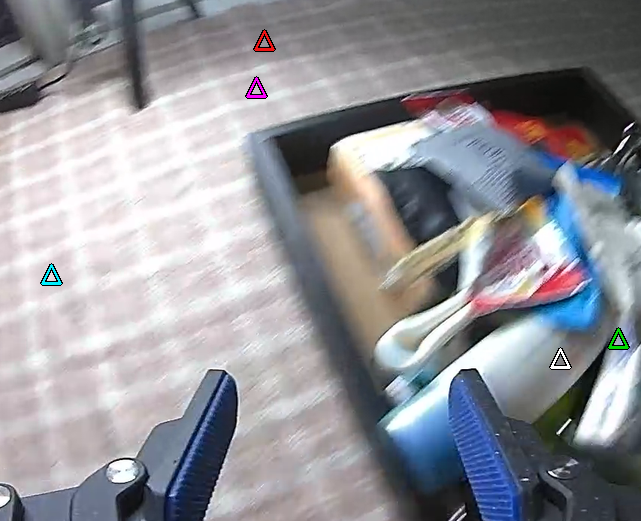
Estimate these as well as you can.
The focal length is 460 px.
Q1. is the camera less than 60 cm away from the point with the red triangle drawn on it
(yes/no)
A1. Yes

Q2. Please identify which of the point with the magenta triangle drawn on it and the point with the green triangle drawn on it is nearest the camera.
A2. The point with the green triangle drawn on it

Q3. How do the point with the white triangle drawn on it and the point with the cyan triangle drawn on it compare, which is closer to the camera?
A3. The point with the white triangle drawn on it

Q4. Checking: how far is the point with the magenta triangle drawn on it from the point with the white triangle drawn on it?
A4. Around 31.2 cm

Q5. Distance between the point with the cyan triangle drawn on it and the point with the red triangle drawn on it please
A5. Around 28.5 cm

